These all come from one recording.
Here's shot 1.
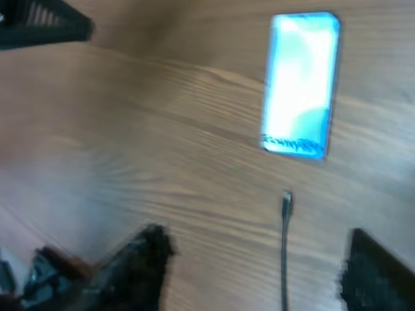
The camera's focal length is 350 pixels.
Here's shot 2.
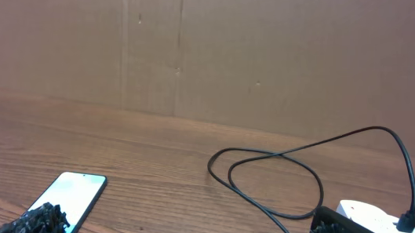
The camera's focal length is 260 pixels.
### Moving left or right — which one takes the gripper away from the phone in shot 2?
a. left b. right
b

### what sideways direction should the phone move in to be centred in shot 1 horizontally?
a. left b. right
a

